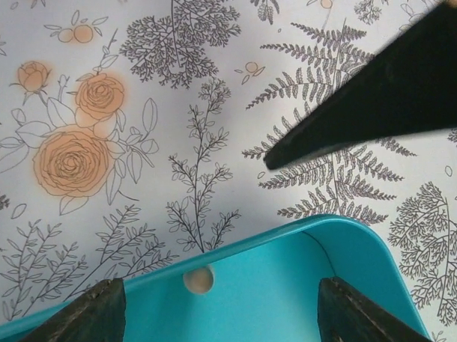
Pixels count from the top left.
1. Relative to my fingertips, how far to the side is the floral cloth seen at <95, 112> in centimeters?
Left 7.0 cm
2. vertical offset, wrist-cam image, gripper line to the teal tray seen at <249, 319>
In centimeters, please.
Down 5.8 cm
3. Which direction, left or right, aligns the end effector with the teal tray seen at <249, 319>?
Right
4. How far do you have to raise or lower the gripper, in its own frame, to point straight at the floral cloth seen at <95, 112> in centimeters?
Up 2.9 cm
5. How much distance separates the camera from the floral cloth seen at <95, 112> in centimeters?
Approx. 18.0 cm
